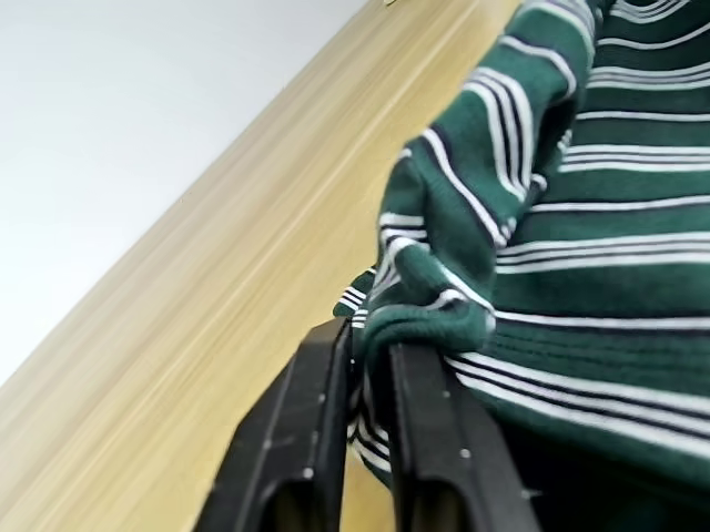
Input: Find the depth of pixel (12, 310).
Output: 41 centimeters or so.
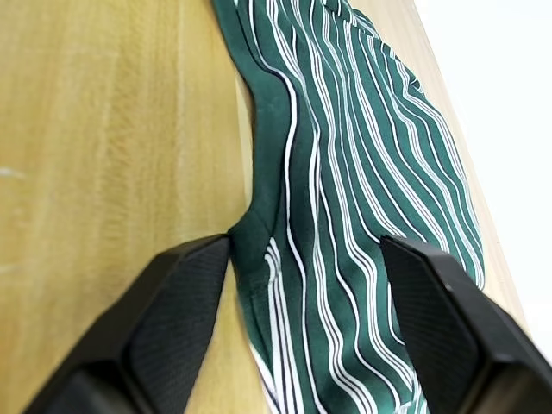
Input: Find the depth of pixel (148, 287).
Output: 6 centimeters or so.
